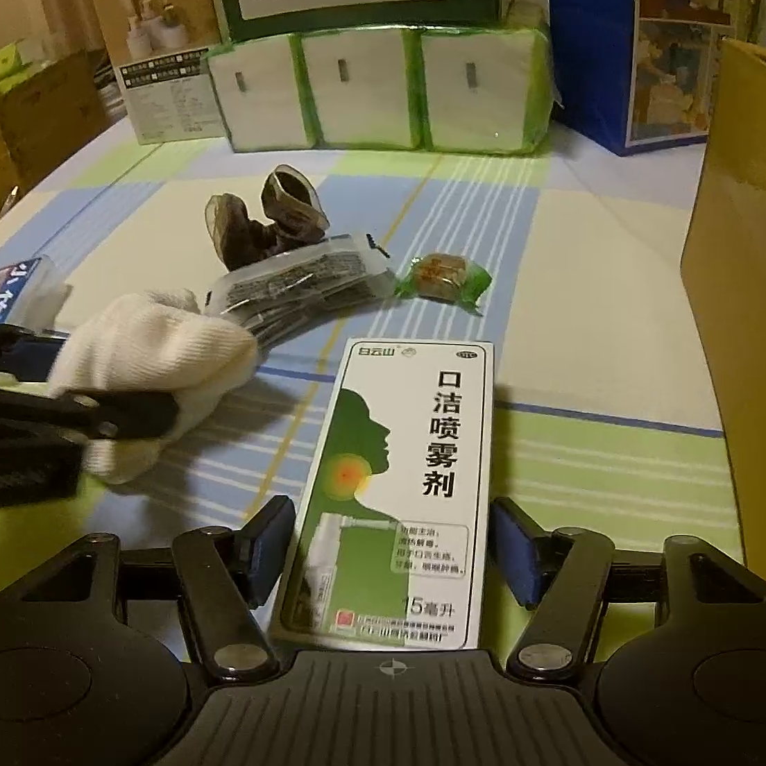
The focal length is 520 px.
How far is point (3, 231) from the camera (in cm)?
38.5
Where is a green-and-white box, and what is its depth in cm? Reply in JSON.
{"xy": [387, 556], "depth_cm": 12.3}
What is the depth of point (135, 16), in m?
0.333
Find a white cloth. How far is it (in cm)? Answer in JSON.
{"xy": [152, 339], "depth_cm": 17.7}
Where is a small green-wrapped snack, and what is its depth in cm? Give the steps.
Position in the image: (441, 277)
Opposite edges: (408, 271), (487, 288)
Size in the image = √((487 - 408)² + (288 - 271)²) = 81 px
True size ≈ 3.9 cm
Depth = focal length × true size / size in the image = 520 × 3.9 / 81 = 25.0 cm
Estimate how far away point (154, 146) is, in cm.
44.1
